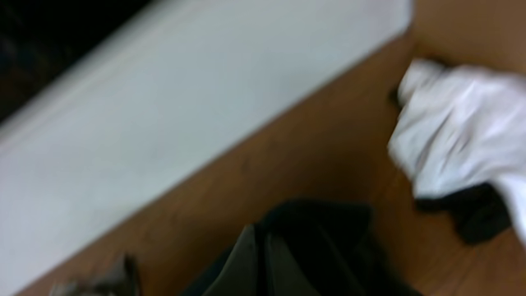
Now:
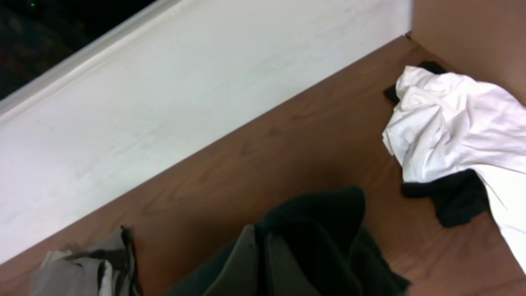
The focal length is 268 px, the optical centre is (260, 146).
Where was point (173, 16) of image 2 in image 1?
[154, 37]
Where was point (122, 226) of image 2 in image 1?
[125, 254]
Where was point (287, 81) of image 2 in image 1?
[283, 91]
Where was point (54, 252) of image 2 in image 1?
[58, 286]
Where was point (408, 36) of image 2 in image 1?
[410, 28]
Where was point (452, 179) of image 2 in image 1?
[470, 192]
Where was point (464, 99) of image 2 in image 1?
[477, 100]
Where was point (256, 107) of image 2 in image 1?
[254, 120]
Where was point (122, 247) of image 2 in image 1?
[124, 279]
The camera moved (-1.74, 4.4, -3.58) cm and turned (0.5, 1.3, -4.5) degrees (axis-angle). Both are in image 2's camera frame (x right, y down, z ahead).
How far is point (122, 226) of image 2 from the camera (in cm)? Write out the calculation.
Same point in image 1: (125, 254)
Lens distortion: small
Corrected for the turn = (125, 254) rotated by (-0.5, -1.3, 4.5) degrees = (108, 247)
Parallax in y = 247 - 226 = 21 px
Pixels from centre = 247 - 146 = 101 px
Depth = (focal length * move down - pixels from centre * move ahead) / parallax = (268 * 4.4 - 101 * (-3.58)) / 21 = (1179.2 - (-361.58)) / 21 = 1540.78 / 21 = 73.4 cm
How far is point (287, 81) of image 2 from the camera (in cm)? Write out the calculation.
Same point in image 1: (283, 91)
Lens distortion: small
Corrected for the turn = (283, 91) rotated by (-0.5, -1.3, 4.5) degrees = (281, 95)
Parallax in y = 95 - 81 = 14 px
Pixels from centre = 95 - 146 = -51 px
Depth = (focal length * move down - pixels from centre * move ahead) / parallax = (268 * 4.4 - (-51) * (-3.58)) / 14 = (1179.2 - 182.58) / 14 = 996.62 / 14 = 71.2 cm
